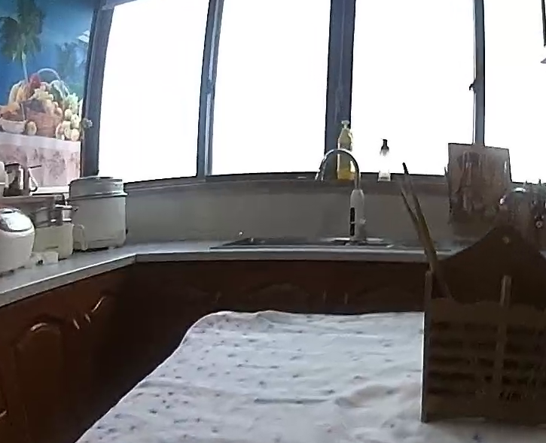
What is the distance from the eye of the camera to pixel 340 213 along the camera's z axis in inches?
79.65

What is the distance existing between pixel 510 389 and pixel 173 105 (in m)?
2.276

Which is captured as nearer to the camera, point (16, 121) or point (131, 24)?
point (16, 121)

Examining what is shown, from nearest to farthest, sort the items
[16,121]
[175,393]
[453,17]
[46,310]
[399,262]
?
1. [175,393]
2. [46,310]
3. [399,262]
4. [16,121]
5. [453,17]

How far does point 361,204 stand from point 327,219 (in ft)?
0.731

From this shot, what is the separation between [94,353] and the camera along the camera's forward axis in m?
1.309

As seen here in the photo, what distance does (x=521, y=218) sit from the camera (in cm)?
167.4

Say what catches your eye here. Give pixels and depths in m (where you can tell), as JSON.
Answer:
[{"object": "sink", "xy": [304, 241]}, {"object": "wooden utensil holder", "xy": [502, 365], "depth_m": 0.356}, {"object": "cloth-covered table", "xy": [253, 429], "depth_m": 0.377}]

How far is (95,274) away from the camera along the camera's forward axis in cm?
136.8

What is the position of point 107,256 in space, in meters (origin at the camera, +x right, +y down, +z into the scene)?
(-0.599, 0.095, 1.602)

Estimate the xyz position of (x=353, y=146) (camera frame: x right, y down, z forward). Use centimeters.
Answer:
(34.7, -34.5, 205.6)

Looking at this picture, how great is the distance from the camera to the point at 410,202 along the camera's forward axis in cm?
44.1

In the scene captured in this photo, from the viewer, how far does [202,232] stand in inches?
86.29

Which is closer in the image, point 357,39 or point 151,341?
point 151,341

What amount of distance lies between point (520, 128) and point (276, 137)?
1.177 meters

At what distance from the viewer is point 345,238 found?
76.11 inches

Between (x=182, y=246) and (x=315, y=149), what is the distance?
816 millimetres

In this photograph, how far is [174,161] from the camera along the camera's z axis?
2362 millimetres
